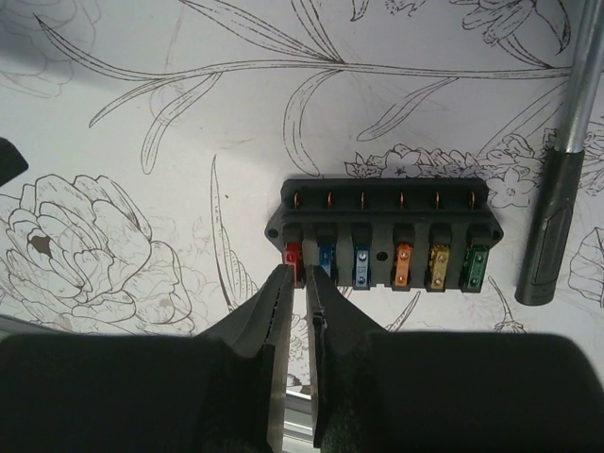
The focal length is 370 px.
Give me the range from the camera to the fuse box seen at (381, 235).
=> around 161 mm
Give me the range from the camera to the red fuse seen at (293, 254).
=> around 165 mm
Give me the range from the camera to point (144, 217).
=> around 203 mm
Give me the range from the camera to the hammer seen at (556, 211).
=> around 160 mm
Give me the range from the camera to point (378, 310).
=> around 215 mm
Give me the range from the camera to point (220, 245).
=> around 206 mm
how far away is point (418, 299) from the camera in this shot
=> around 207 mm
